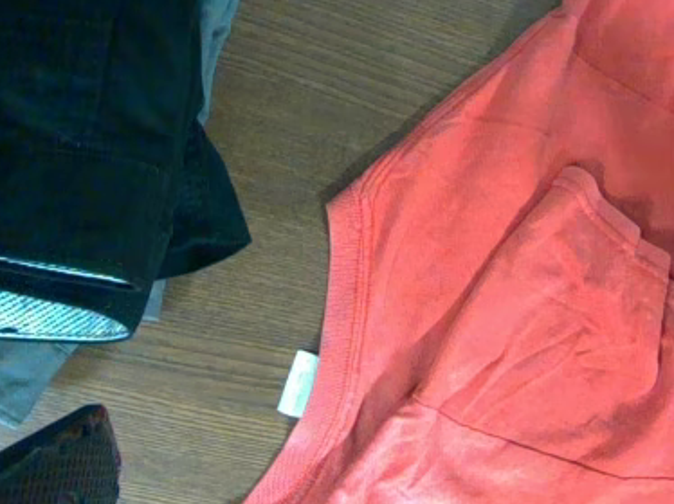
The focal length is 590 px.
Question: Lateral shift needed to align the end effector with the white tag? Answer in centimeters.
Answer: left: 5.7

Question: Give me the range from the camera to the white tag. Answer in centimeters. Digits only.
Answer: 31.2

